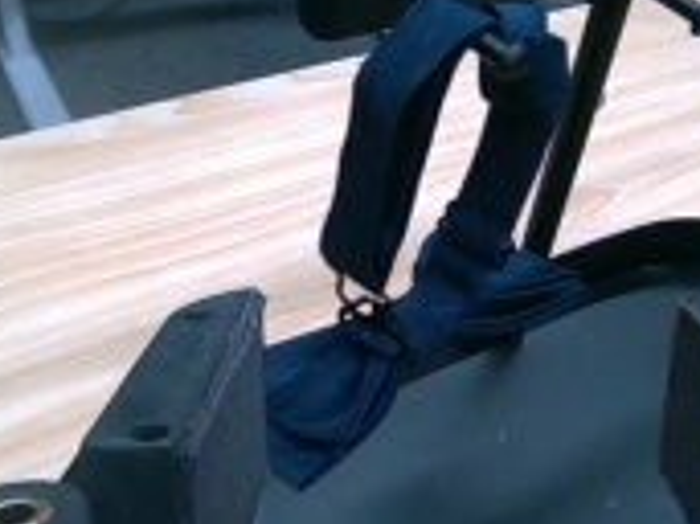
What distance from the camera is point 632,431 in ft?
1.140

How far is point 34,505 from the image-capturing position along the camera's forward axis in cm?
6.7

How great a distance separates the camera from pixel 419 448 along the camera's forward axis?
0.335 m

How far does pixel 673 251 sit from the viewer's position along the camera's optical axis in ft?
1.353

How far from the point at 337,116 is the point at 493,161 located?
0.293 m

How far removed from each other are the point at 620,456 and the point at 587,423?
0.019m

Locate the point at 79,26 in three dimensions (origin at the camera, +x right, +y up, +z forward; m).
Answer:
(-0.522, 0.454, 1.766)

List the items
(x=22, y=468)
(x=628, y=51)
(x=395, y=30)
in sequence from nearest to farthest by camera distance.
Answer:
(x=395, y=30), (x=22, y=468), (x=628, y=51)

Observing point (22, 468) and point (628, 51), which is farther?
point (628, 51)

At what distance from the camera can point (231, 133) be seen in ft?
1.580

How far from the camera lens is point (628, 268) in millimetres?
411

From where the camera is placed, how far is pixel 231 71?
1689mm

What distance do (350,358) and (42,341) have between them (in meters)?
0.181

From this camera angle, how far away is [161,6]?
1.848 meters

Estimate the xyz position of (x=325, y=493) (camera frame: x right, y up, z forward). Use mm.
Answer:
(-9, -84, 317)

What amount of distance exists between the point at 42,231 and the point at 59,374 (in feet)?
0.293

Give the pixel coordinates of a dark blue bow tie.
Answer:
(427, 251)

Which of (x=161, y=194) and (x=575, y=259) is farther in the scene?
(x=161, y=194)
